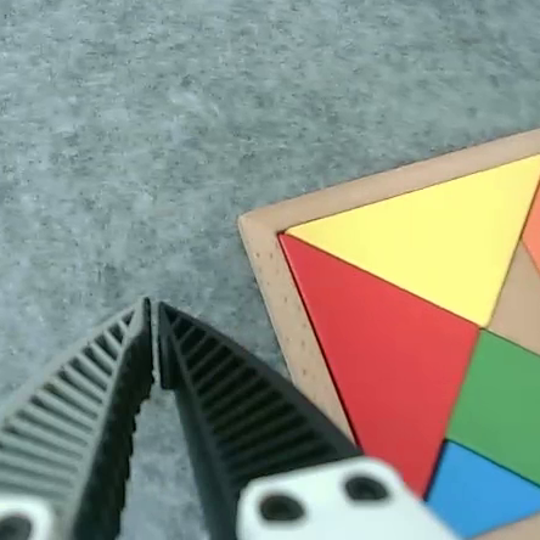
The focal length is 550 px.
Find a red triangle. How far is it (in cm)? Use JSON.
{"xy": [397, 352], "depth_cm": 16.7}
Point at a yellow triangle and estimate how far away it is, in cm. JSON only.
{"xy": [440, 241], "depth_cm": 17.9}
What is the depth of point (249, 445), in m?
0.087
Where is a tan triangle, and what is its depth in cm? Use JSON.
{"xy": [527, 318], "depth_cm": 17.3}
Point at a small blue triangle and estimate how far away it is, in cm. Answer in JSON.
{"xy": [474, 496], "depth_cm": 15.6}
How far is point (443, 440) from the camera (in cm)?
16.1
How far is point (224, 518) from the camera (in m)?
0.079
